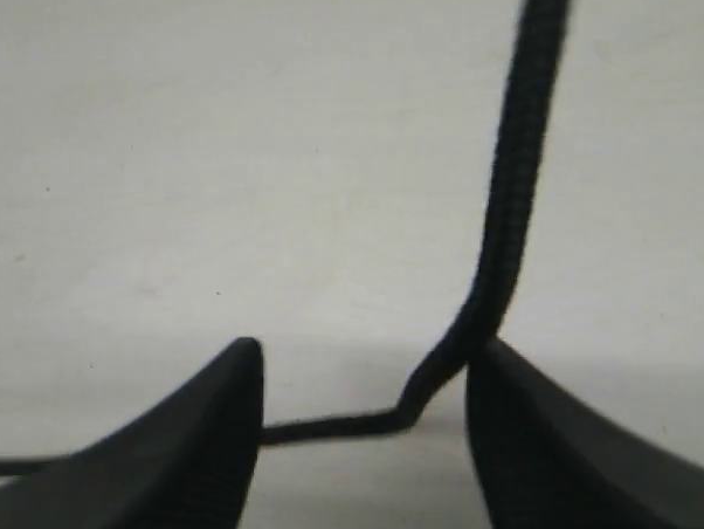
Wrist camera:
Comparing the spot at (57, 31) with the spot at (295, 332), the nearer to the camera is the spot at (295, 332).
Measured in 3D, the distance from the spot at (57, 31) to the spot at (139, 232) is 11 centimetres.
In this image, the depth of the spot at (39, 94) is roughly 27 centimetres.
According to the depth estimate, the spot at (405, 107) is 24 centimetres from the camera.
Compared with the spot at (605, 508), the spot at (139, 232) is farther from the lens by 19 centimetres.
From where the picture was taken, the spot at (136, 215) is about 25 centimetres away.
